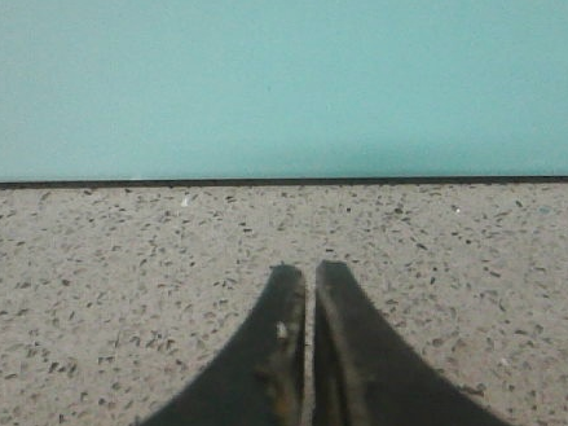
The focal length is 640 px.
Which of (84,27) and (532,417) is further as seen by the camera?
(84,27)

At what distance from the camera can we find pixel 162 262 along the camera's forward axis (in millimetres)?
192

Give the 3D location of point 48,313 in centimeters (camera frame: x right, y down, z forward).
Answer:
(-6.4, 2.7, 18.1)

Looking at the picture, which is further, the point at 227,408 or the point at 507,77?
the point at 507,77

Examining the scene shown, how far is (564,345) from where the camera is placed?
16.4 cm

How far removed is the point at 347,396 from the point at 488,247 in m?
0.129

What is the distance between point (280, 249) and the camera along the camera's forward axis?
0.194 m

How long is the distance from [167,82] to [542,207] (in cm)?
12.3

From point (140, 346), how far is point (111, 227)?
0.157 ft

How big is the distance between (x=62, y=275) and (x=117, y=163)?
4.0 cm

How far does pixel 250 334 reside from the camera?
8.6 centimetres

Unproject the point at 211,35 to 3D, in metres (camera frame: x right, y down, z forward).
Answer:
(-0.020, -0.049, 0.173)

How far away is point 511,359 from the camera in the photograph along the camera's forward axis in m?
0.162

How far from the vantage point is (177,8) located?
167mm

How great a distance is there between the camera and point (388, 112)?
18.9 centimetres

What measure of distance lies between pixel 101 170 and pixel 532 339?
0.140 m

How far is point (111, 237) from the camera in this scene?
20.1cm

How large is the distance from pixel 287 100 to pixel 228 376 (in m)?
0.124

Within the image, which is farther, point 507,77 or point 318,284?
point 507,77

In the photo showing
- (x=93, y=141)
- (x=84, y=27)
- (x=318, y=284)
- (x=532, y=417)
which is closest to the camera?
(x=318, y=284)

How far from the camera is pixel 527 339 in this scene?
0.545ft

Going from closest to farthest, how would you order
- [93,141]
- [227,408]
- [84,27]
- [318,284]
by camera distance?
[227,408]
[318,284]
[84,27]
[93,141]

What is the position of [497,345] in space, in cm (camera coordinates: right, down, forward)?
(5.5, 3.4, 16.6)
